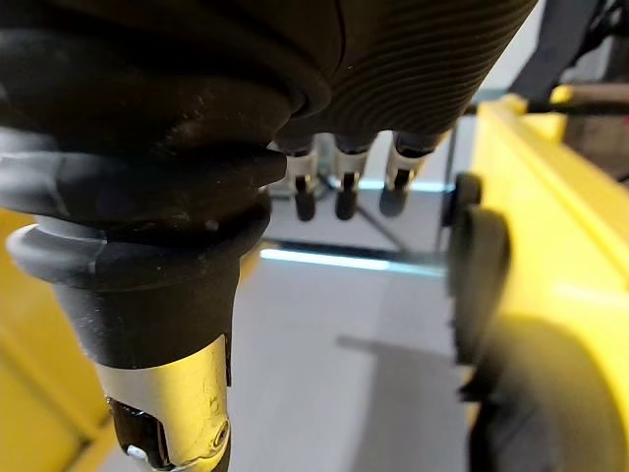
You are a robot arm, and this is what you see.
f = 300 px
What distance is the point at (204,442) from the camera at? Tell me briefly.
Close to 3.5 inches.
What distance is the point at (241,191) from the camera at? Tell me briefly.
Close to 2.4 inches.
What distance is the point at (398,184) from the camera at? Tell me briefly.
Close to 6.1 inches.
What distance is the point at (512,25) from the camera at? Tell me briefly.
Close to 2.4 inches.
What distance is the point at (170,188) from the camera at? Tell me briefly.
Close to 1.9 inches.
